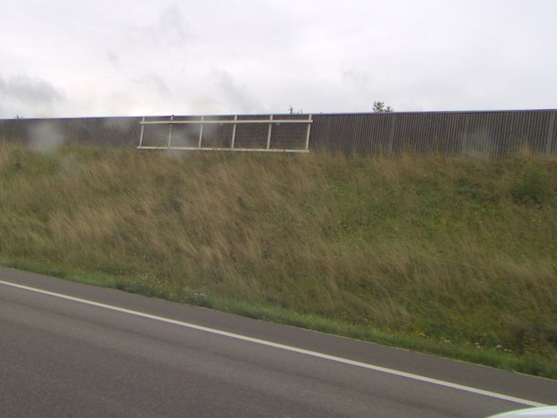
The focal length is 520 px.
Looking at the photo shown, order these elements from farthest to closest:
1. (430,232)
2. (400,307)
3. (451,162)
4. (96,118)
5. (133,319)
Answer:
(96,118) → (451,162) → (430,232) → (400,307) → (133,319)

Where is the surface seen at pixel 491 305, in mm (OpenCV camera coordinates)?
(5762, 2570, 15340)

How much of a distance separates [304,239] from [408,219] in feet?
12.6

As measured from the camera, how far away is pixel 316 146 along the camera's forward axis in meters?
26.4

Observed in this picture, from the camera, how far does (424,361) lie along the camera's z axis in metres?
9.90

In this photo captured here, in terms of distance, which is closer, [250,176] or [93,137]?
[250,176]

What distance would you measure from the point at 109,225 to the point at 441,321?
1373cm

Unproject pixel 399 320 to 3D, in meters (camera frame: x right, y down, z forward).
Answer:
(3.26, 2.93, 14.85)

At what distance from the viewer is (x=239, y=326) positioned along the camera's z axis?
35.8 feet

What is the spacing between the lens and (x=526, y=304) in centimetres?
1516

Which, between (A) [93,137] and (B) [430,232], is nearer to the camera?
(B) [430,232]

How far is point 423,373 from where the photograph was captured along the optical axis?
8671 millimetres

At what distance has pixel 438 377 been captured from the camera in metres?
8.53

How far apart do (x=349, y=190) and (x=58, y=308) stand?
48.4 ft

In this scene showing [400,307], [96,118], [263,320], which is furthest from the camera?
[96,118]

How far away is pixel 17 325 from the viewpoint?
23.9ft

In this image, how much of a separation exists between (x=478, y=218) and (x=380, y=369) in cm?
1211

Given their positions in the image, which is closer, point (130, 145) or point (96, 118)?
point (130, 145)

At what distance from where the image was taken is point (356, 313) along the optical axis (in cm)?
1555

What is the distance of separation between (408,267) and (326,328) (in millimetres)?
4751

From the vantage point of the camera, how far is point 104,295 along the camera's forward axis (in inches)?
500

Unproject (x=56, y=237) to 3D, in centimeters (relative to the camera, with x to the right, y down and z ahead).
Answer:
(-964, 117, 2166)

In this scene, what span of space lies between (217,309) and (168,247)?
6.23m
